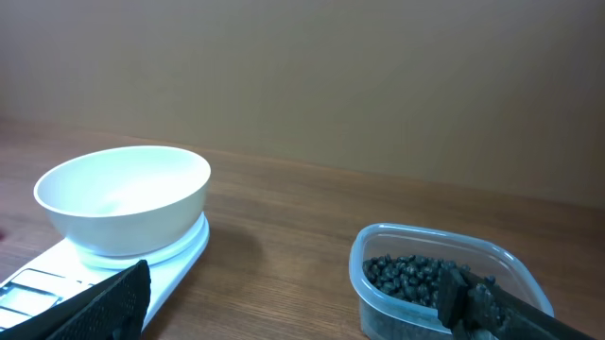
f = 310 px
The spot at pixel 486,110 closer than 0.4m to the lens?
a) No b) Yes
a
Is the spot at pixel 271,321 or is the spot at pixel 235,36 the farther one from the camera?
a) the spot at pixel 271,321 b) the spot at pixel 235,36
b
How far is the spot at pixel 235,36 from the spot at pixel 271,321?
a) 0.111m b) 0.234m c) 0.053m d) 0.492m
d
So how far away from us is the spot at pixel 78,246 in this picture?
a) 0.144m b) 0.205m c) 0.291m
c
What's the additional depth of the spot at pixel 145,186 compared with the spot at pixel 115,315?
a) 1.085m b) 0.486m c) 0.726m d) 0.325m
d
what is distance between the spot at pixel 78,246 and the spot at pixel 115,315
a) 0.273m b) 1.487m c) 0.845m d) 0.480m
a
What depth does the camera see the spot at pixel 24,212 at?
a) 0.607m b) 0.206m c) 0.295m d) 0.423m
d
